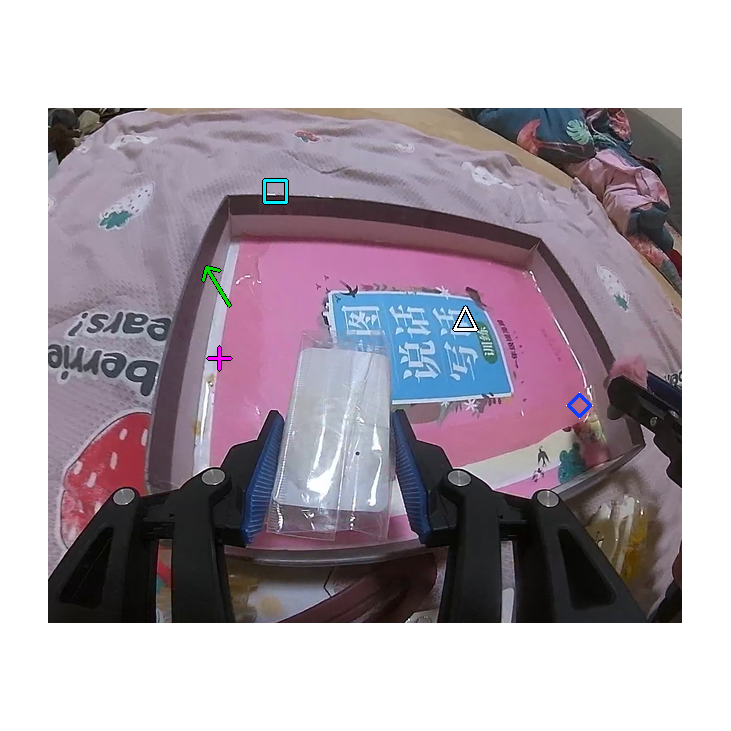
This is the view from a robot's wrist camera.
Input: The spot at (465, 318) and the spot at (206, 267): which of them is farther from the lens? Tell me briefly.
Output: My answer is the spot at (465, 318).
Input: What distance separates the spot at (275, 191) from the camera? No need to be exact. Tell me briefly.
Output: 25 centimetres.
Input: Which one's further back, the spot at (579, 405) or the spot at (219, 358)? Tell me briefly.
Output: I'd go with the spot at (579, 405).
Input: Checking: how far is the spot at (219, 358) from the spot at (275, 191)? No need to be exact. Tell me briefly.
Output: About 18 centimetres.
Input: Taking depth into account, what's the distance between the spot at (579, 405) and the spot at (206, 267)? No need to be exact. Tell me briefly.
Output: Just about 29 centimetres.
